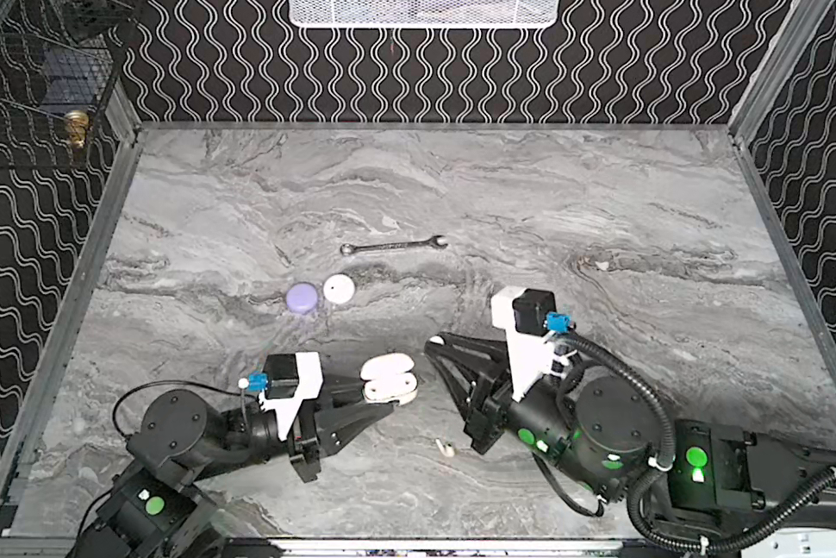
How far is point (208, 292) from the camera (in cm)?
101.0
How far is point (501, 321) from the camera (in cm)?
54.9
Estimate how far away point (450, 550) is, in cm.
79.2
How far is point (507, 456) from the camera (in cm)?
85.9
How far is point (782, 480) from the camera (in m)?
0.486
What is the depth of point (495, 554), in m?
0.792
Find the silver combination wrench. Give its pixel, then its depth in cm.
(437, 241), 106.2 cm
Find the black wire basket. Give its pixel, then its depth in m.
(34, 84), 0.949 m
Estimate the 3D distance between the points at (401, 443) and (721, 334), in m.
0.508
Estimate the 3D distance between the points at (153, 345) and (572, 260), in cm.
66.3
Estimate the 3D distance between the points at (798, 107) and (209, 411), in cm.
104.9
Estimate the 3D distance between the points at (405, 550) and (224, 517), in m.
0.230
